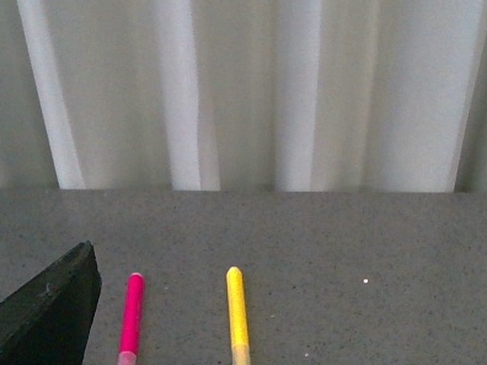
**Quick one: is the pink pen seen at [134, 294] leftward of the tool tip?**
yes

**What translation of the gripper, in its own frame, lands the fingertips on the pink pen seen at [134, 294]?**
left 121 mm, down 286 mm and forward 261 mm

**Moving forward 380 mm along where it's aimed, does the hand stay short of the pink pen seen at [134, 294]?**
no

